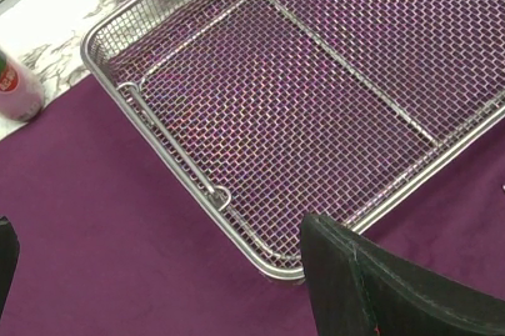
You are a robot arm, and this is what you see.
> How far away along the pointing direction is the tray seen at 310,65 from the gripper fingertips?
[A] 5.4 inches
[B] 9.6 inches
[B]
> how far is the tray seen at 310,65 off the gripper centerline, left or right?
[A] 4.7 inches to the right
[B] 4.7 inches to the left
[A]
